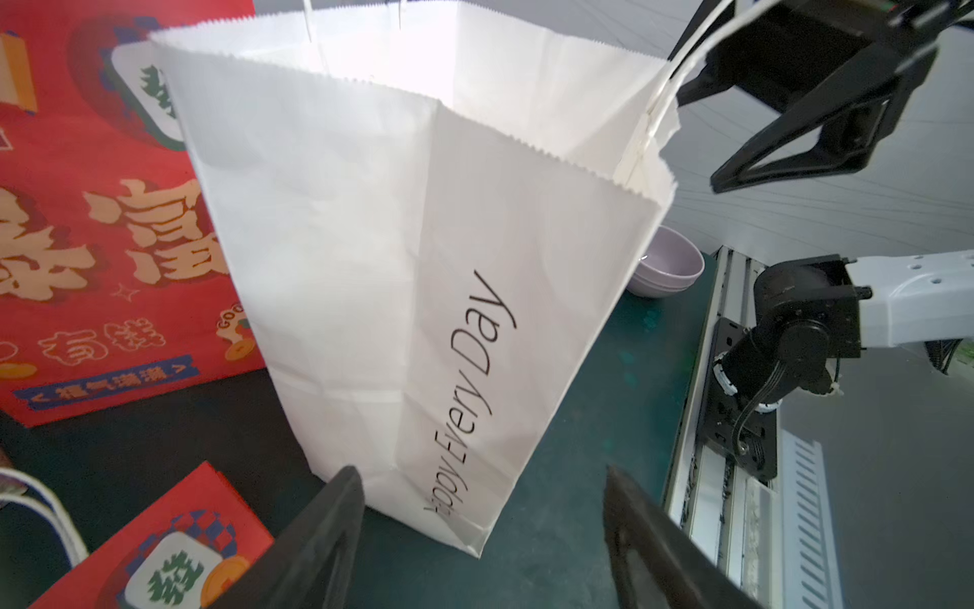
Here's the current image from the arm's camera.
the white bag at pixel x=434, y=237 along-axis offset from fingertips (cm)	4.4
the white bag vertical misalignment, end effector frame (cm; use signs: + is up)	+5.3
lateral correction for the white bag	left
